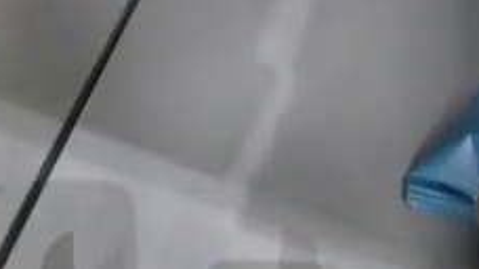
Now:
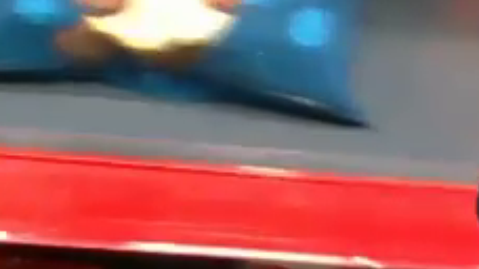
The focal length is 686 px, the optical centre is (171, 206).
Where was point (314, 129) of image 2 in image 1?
out of view
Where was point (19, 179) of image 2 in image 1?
out of view
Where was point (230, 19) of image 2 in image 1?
out of view
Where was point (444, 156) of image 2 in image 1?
out of view
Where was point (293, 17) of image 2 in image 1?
out of view
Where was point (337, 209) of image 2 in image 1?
out of view
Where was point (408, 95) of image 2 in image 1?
out of view
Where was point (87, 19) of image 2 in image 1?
out of view
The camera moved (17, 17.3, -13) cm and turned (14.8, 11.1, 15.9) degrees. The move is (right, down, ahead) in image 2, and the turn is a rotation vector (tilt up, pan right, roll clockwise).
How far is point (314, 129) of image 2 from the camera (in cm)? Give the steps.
In image 1: out of view, so can't triangulate
Estimated depth ~ 31.1 cm
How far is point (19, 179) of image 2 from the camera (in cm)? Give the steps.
In image 1: out of view, so can't triangulate
Estimated depth ~ 28.5 cm
